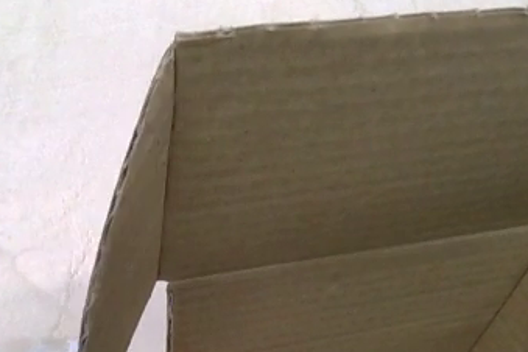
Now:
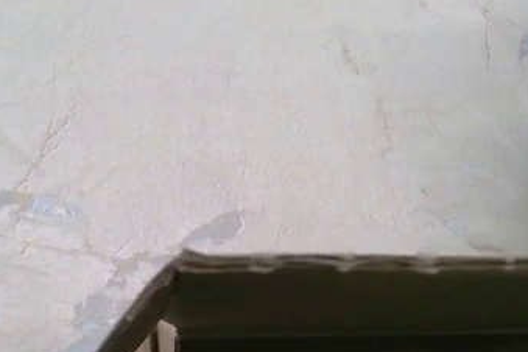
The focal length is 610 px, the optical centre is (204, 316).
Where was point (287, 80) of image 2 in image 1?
hidden
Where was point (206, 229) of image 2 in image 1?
hidden
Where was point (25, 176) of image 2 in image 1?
[58, 321]
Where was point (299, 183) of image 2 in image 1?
hidden
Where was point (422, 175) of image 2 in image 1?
hidden
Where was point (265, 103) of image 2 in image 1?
hidden
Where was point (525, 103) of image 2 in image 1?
hidden
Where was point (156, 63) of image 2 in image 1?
hidden
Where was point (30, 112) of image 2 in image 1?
[50, 254]
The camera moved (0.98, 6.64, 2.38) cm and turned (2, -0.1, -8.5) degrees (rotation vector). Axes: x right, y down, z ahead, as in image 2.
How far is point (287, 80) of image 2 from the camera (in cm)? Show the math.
Same point in image 1: hidden, so can't triangulate
Estimated depth ≈ 32.6 cm
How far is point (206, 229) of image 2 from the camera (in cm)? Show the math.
Same point in image 1: hidden, so can't triangulate
Estimated depth ≈ 27.8 cm
